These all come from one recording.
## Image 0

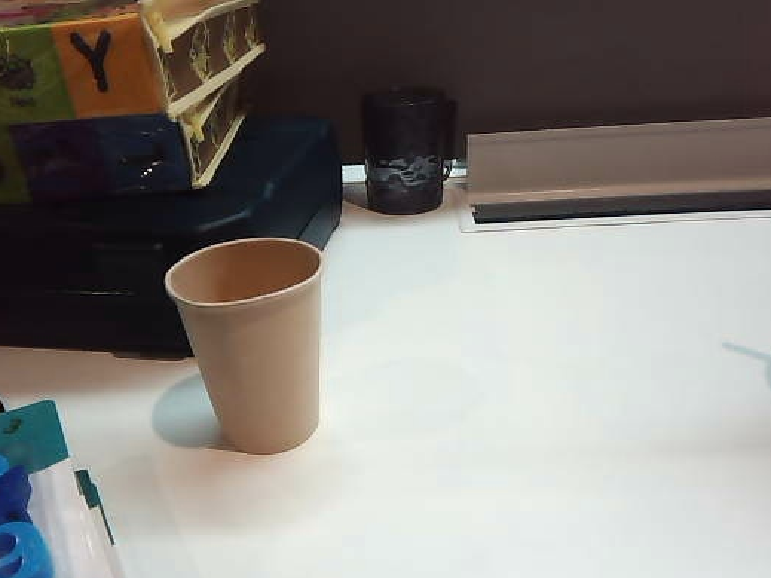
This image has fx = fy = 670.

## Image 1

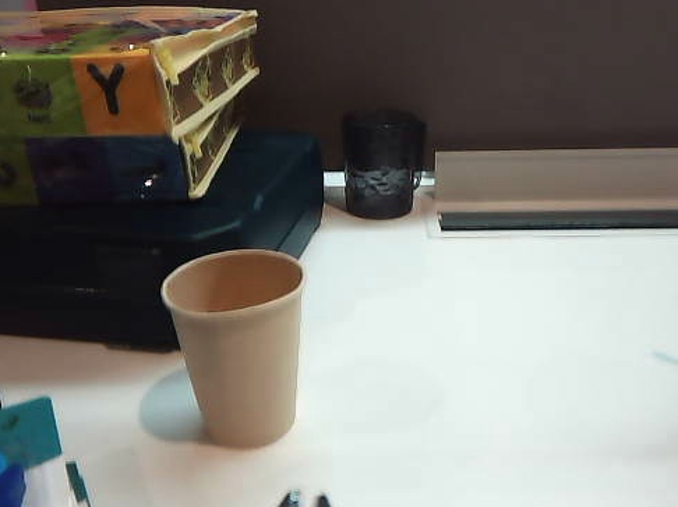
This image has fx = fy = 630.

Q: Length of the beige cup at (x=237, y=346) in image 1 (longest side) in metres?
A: 0.111
